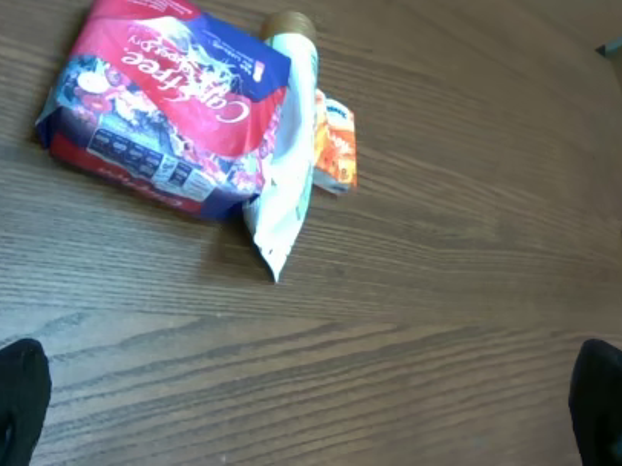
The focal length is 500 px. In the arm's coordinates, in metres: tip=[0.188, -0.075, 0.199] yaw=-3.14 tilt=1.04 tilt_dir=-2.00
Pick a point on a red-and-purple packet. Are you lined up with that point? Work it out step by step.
Red-and-purple packet: at (167, 97)
Where the gripper would land, going straight down: (49, 401)
Gap right in the picture: about 0.017 m
Gap up in the picture: about 0.165 m
Picture right, in the arm's axes = (cos(yaw), sin(yaw)) = (cos(-3.14), sin(-3.14)) = (-1.000, -0.002)
Picture up, in the arm's axes = (-sin(yaw), cos(yaw)) = (0.002, -1.000)
Move = gap right * picture right + gap up * picture up = 0.017 * (-1.000, -0.002) + 0.165 * (0.002, -1.000) = (-0.017, -0.165) m
New position = tip + move = (0.188, -0.075) + (-0.017, -0.165) = (0.171, -0.240) m
Distance to move = sqrt((-0.017)^2 + (-0.165)^2) = 0.166 m
Lined up (within 0.02 m)? 0.166 >= 0.02, so no
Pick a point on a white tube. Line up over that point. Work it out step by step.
White tube: at (276, 210)
Where the gripper would land, going straight down: (49, 401)
Gap right in the picture: about 0.104 m
Gap up in the picture: about 0.119 m
Picture right, in the arm's axes = (cos(yaw), sin(yaw)) = (cos(-3.14), sin(-3.14)) = (-1.000, -0.002)
Picture up, in the arm's axes = (-sin(yaw), cos(yaw)) = (0.002, -1.000)
Move = gap right * picture right + gap up * picture up = 0.104 * (-1.000, -0.002) + 0.119 * (0.002, -1.000) = (-0.104, -0.119) m
New position = tip + move = (0.188, -0.075) + (-0.104, -0.119) = (0.084, -0.194) m
Distance to move = sqrt((-0.104)^2 + (-0.119)^2) = 0.158 m
Already lined up (within 0.02 m)? 0.158 >= 0.02, so no
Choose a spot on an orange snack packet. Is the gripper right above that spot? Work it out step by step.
Orange snack packet: at (334, 177)
Where the gripper would land, going straight down: (49, 401)
Gap right in the picture: about 0.166 m
Gap up in the picture: about 0.169 m
Picture right, in the arm's axes = (cos(yaw), sin(yaw)) = (cos(-3.14), sin(-3.14)) = (-1.000, -0.002)
Picture up, in the arm's axes = (-sin(yaw), cos(yaw)) = (0.002, -1.000)
Move = gap right * picture right + gap up * picture up = 0.166 * (-1.000, -0.002) + 0.169 * (0.002, -1.000) = (-0.166, -0.169) m
New position = tip + move = (0.188, -0.075) + (-0.166, -0.169) = (0.022, -0.244) m
Distance to move = sqrt((-0.166)^2 + (-0.169)^2) = 0.237 m
Lined up (within 0.02 m)? 0.237 >= 0.02, so no
